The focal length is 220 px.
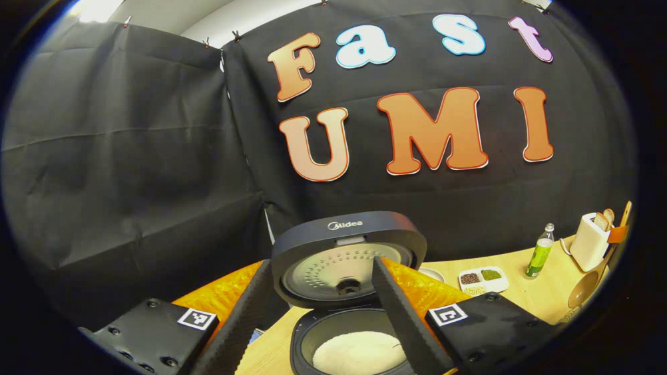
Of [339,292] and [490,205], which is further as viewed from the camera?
[490,205]

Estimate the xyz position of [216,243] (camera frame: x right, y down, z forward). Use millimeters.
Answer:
(-472, 273, 751)

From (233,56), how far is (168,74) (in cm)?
48.1

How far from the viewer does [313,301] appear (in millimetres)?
349

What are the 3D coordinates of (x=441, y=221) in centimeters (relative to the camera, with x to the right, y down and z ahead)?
(40.2, 14.8, 71.7)

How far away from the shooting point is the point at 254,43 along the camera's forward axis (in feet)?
2.85

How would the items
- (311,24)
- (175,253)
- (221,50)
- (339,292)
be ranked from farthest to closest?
(221,50)
(311,24)
(175,253)
(339,292)

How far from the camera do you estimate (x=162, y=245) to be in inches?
20.41

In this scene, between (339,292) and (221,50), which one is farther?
(221,50)

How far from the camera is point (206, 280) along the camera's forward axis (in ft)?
2.16

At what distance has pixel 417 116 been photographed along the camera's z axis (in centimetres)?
65.0

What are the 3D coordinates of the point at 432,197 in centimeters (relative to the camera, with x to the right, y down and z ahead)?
(35.7, 4.5, 71.1)

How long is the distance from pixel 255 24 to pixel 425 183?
4.396ft

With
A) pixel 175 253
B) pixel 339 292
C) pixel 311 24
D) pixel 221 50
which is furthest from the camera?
pixel 221 50

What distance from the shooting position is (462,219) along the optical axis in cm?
68.0

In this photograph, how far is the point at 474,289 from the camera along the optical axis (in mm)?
458

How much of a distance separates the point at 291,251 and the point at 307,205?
2.506ft

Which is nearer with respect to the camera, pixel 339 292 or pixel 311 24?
pixel 339 292

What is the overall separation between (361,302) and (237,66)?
1318 millimetres

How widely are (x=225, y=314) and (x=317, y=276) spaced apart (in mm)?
268

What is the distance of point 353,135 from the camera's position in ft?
2.56

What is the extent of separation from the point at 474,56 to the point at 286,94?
0.82m

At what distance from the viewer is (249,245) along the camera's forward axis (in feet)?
3.10
